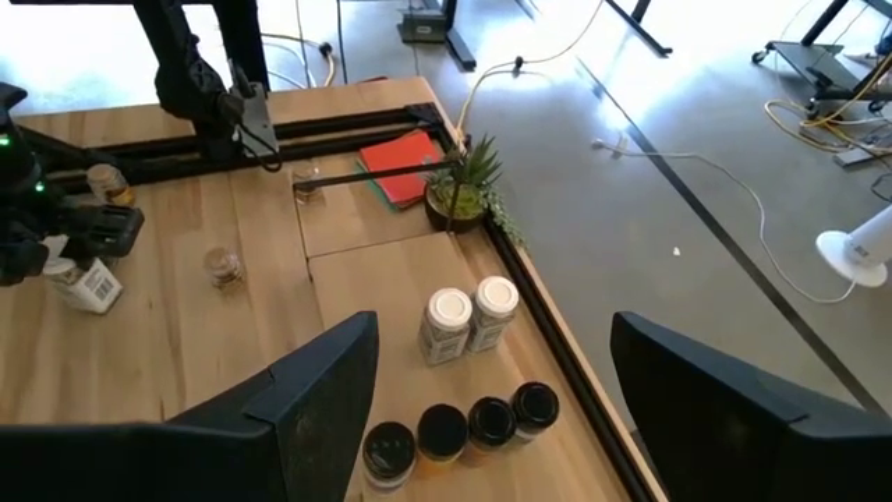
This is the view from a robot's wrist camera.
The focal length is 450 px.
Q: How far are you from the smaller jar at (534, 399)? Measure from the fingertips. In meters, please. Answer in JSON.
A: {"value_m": 0.342}
